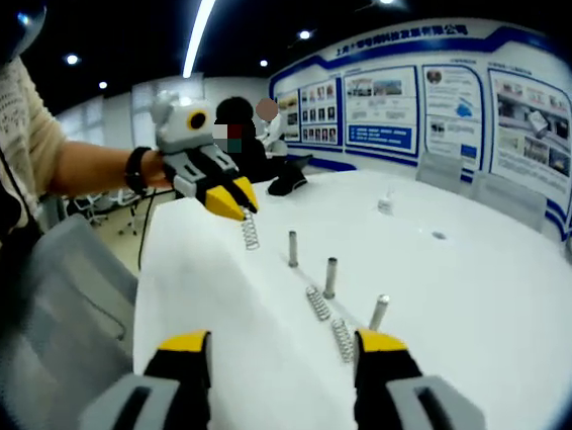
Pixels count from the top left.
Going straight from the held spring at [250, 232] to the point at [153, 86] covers 492 centimeters.
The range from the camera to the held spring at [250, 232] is 23 centimeters.
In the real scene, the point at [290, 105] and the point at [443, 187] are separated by 327 centimeters, point to point.
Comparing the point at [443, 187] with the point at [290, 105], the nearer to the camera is the point at [443, 187].
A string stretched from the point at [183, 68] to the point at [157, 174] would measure 477 centimeters.
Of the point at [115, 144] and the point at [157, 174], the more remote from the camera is the point at [115, 144].
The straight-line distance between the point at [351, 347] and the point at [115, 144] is 502 centimeters.
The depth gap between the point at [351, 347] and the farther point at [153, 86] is 304 centimeters.
